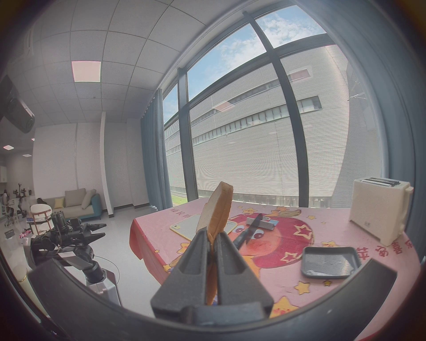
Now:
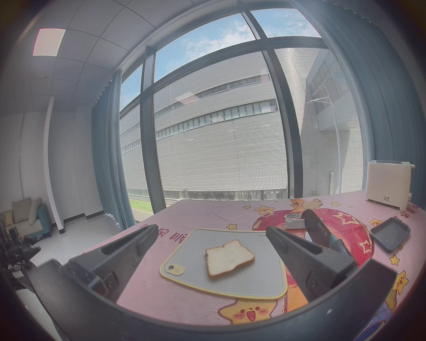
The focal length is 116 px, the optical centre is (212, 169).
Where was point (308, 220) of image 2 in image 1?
moved
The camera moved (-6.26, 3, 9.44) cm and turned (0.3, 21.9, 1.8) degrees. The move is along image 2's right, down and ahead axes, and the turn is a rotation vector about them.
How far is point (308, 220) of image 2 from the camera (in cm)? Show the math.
In image 1: it moved, so can't triangulate
Depth ≈ 21.6 cm
